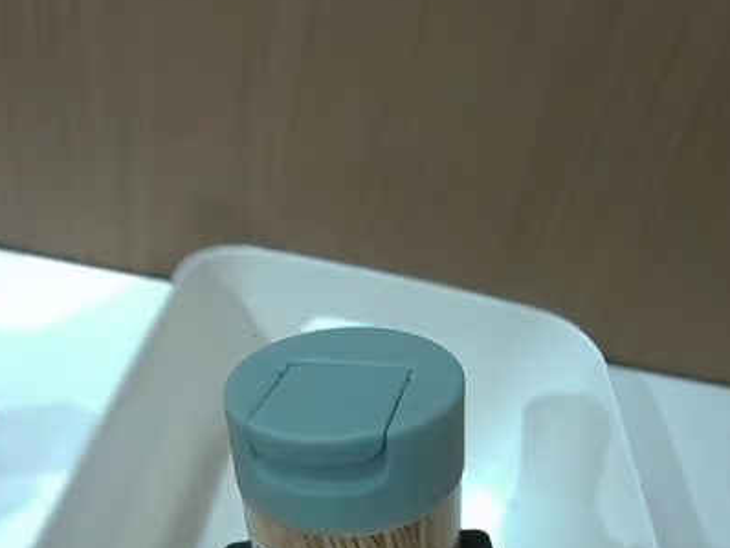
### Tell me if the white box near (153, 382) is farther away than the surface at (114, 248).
no

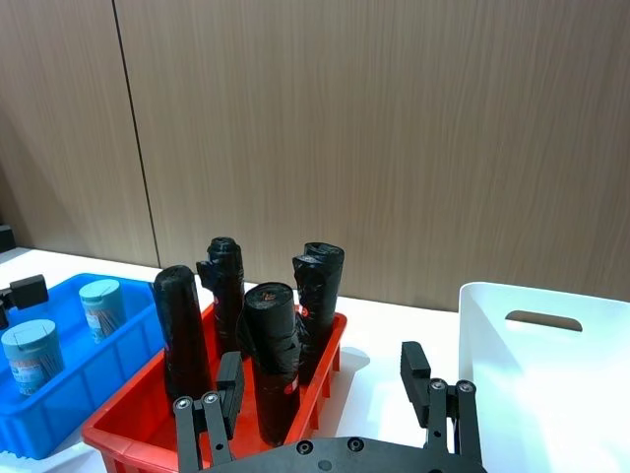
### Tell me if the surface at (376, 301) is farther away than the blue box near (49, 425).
yes

